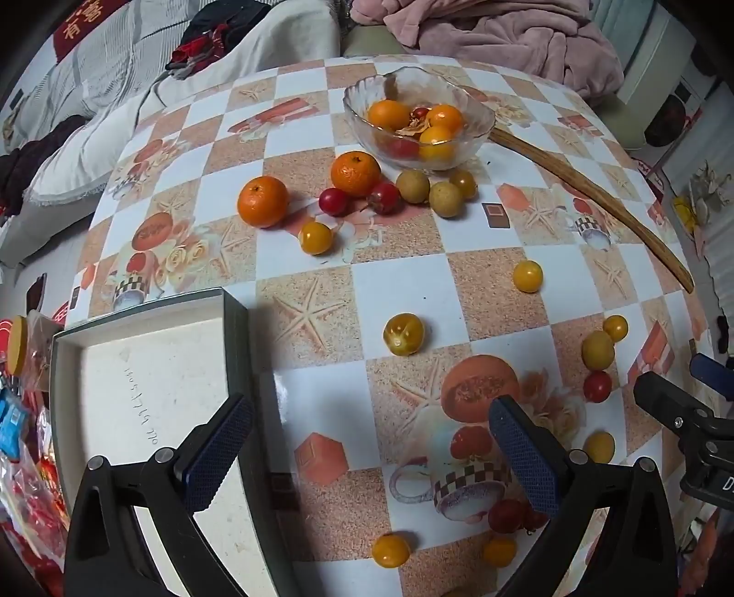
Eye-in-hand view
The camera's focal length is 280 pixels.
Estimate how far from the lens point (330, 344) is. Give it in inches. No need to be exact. 7 in or so.
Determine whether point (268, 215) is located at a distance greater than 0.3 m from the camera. No.
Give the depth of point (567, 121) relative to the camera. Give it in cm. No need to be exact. Point (567, 121) sits about 26 cm away.
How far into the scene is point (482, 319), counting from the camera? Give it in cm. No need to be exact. I'd estimate 17 cm.
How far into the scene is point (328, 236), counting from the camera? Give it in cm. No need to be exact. Somewhere near 18 cm.
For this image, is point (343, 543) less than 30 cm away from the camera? Yes.
